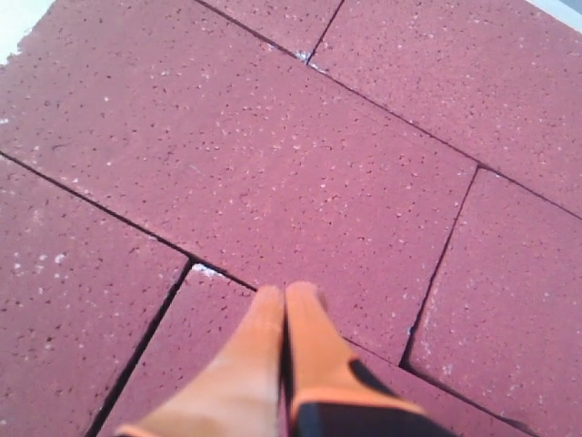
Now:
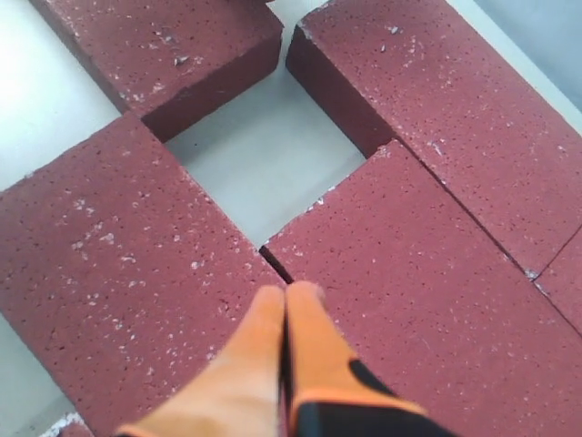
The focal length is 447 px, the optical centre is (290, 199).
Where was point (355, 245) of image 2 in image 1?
[78, 87]
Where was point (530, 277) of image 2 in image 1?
[302, 58]
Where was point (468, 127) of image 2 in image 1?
out of view
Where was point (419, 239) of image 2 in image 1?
[160, 56]
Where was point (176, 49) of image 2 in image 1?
out of view
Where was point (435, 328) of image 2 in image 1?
[202, 148]
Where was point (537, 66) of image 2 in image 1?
out of view
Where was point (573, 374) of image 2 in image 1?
[371, 144]
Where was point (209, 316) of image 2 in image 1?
out of view
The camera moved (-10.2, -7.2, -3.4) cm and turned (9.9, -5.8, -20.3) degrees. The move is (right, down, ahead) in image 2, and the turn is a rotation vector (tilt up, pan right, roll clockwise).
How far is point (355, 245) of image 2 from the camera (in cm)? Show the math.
Match in image 1: (78, 87)
Lens distortion: small
With the camera's turn undone = (78, 87) rotated by (-9.9, 5.8, 20.3) degrees = (172, 114)
Shift in x = 172 - 355 = -183 px
Pixels from centre = 172 - 290 = -118 px
Depth = (focal length * move right - pixels from centre * move ahead) / shift = (447 * (-10.2) - (-118) * (-3.4)) / (-183) = (-4559.4 - 401.2) / (-183) = -4960.6 / (-183) = 27.1 cm
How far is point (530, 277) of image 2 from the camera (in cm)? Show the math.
Match in image 1: (302, 58)
Lens distortion: small
With the camera's turn undone = (302, 58) rotated by (-9.9, 5.8, 20.3) degrees = (379, 157)
Shift in x = 379 - 530 = -151 px
Pixels from centre = 379 - 290 = 89 px
Depth = (focal length * move right - pixels from centre * move ahead) / shift = (447 * (-10.2) - 89 * (-3.4)) / (-151) = (-4559.4 - (-302.6)) / (-151) = -4256.8 / (-151) = 28.2 cm
